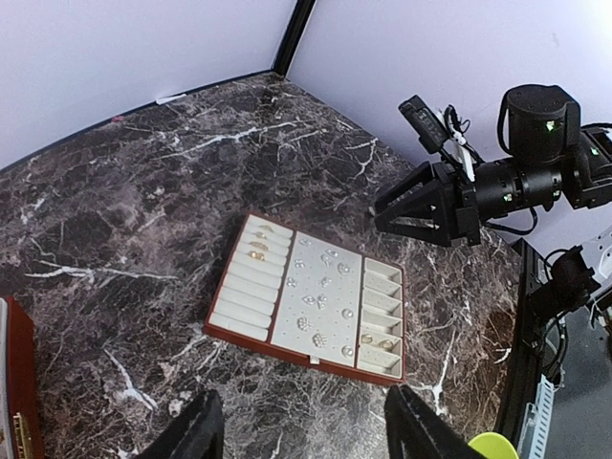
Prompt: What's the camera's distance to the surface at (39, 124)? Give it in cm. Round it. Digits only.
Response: 35

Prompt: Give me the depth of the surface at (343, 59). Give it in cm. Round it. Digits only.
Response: 69

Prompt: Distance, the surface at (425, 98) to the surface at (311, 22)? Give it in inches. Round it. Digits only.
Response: 13

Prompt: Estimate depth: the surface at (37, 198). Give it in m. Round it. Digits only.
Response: 0.31

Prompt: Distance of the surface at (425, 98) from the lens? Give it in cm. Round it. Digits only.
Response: 63

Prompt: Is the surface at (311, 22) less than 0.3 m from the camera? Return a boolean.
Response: false

